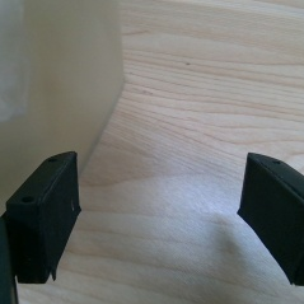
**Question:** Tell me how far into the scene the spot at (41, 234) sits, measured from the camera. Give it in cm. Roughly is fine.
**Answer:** 6 centimeters

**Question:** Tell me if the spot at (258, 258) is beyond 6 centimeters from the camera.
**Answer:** yes

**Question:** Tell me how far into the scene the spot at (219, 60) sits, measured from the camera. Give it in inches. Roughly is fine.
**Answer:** 7 inches

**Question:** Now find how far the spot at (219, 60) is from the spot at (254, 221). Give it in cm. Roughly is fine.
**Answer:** 11 centimeters

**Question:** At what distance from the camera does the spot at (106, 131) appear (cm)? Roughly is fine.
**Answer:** 15 centimeters

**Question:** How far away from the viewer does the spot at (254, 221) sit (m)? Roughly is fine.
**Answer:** 0.09 meters

